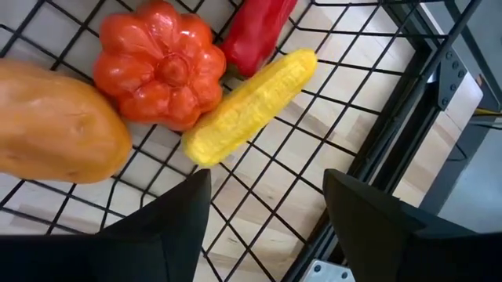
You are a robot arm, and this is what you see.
If this image were projected onto a thin screen and watched from behind the screen, would the orange-red pumpkin appear to the right or left of the red pepper at (x=255, y=32)?
Answer:
right
Sweeping your gaze from the left side of the picture, which of the orange-red pumpkin or the yellow corn cob would you notice later?
Answer:
the yellow corn cob
